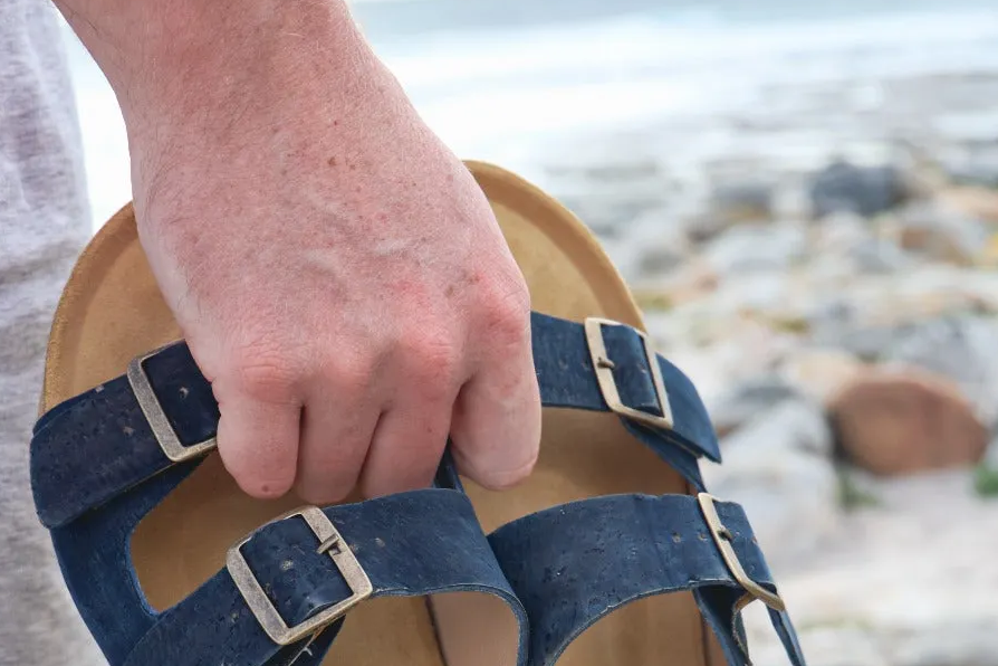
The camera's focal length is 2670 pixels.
Q1. I need the depth offset of the navy cork sandal @ (620, 650) relative to the metal buckle @ (322, 615), please. Roughly is fine.
A1. 5 in more distance.

Q2. If you measured from the camera, would the spot at pixel (189, 146) or the cork footbed @ (611, 663) be closer?
A2. The spot at pixel (189, 146) is in front.

Q3. depth from camera for the spot at pixel (83, 571)
Roughly is fine.
A3. 27 in, roughly.

Q4. what depth is the spot at pixel (13, 665) at
Roughly is fine.
A4. I'd say 27 in.

Q5. Please report the distance between the lens and the spot at pixel (406, 231). Roughly is fine.
A5. 24 in from the camera.

